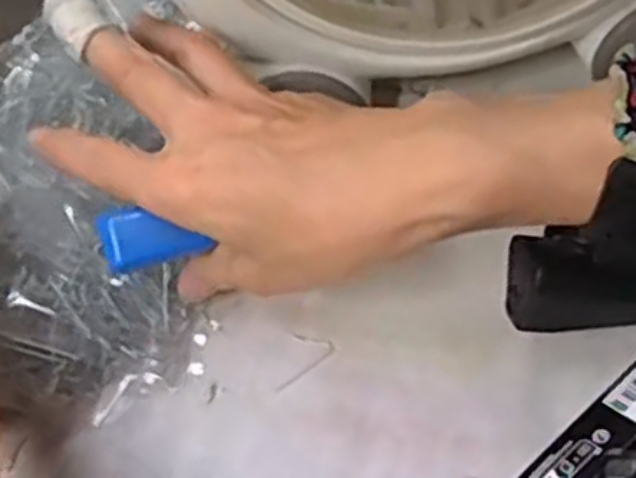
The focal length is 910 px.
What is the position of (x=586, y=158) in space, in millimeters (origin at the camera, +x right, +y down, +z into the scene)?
(80, -24, 267)

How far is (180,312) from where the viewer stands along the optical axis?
377 millimetres

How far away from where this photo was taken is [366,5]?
15.95 inches

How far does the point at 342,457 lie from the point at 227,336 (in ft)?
0.233

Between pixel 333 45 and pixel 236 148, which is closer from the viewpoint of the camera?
pixel 236 148

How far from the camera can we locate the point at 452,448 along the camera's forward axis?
338mm

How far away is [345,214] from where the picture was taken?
0.947 feet

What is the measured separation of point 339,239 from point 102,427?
13.7 centimetres

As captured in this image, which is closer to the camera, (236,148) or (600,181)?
(600,181)

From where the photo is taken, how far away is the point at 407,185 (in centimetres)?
28.0

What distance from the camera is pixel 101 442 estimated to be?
14.10 inches

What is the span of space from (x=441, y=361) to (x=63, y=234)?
6.38 inches

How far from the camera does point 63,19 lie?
0.359 m

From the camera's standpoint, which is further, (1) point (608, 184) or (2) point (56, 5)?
(2) point (56, 5)

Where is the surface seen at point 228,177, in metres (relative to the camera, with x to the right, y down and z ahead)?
(-0.029, -0.020, 0.305)

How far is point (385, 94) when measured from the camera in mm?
419

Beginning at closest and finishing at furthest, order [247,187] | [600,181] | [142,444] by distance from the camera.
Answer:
1. [600,181]
2. [247,187]
3. [142,444]

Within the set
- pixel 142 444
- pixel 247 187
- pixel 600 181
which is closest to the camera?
pixel 600 181

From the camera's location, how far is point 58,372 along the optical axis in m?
0.369

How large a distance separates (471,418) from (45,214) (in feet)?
0.633

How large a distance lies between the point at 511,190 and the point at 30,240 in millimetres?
208

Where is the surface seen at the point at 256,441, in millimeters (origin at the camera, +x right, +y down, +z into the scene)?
(-24, 79, 351)

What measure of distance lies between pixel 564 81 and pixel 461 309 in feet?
0.381
